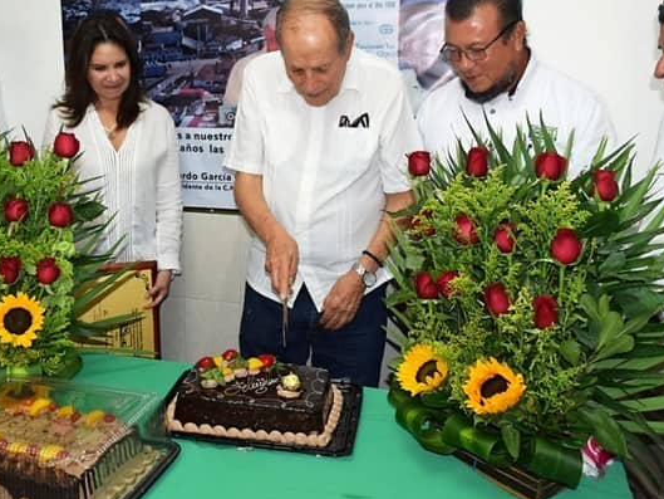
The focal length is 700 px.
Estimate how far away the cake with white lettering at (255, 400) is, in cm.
147.6
